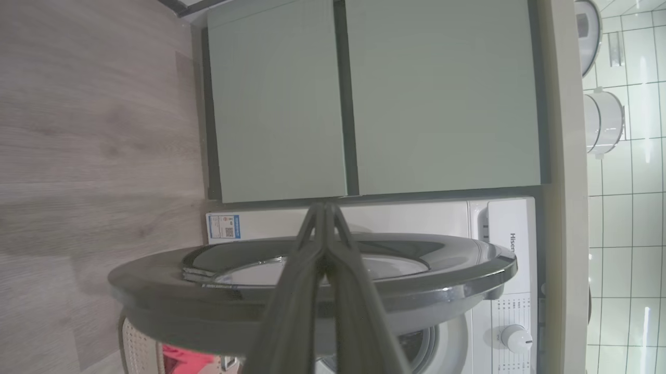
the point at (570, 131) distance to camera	0.484 m.
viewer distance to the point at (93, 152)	0.524 m.
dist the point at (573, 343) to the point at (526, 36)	0.650 m.
